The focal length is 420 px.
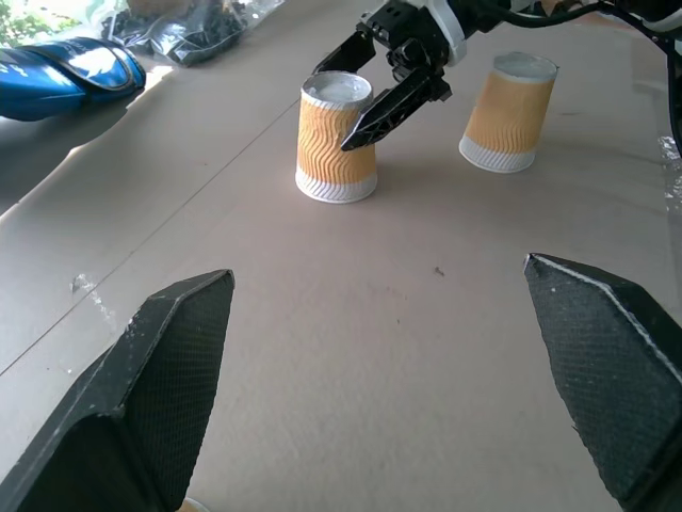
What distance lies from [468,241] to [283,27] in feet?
1.488

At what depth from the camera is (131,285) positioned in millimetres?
280

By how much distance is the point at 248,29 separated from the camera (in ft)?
1.893

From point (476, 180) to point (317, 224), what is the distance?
14.8cm

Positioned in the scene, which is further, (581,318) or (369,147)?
(369,147)

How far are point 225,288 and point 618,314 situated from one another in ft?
0.253

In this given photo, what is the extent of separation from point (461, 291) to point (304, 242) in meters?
0.116

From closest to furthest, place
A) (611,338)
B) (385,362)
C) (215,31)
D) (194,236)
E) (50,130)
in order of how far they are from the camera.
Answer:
(611,338) → (385,362) → (194,236) → (50,130) → (215,31)

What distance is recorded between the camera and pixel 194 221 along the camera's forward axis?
1.063ft

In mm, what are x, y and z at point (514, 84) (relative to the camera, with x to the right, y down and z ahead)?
(134, -133, 321)

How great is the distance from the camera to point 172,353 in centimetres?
6.9

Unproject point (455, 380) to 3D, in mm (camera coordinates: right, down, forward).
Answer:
(65, 69, 237)

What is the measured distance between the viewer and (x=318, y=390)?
0.231m

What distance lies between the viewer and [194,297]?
8.0cm

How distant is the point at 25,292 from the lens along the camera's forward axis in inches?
10.77

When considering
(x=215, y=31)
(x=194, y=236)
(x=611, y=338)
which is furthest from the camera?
(x=215, y=31)

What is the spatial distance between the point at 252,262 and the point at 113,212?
0.129m

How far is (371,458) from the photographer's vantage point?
20.7 cm

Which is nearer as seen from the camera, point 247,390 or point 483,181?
point 247,390

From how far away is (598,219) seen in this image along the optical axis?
333 millimetres

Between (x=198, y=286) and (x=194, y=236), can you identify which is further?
(x=194, y=236)

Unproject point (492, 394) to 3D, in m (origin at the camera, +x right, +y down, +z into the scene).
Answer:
(0.084, 0.076, 0.231)

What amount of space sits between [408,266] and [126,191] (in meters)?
0.239
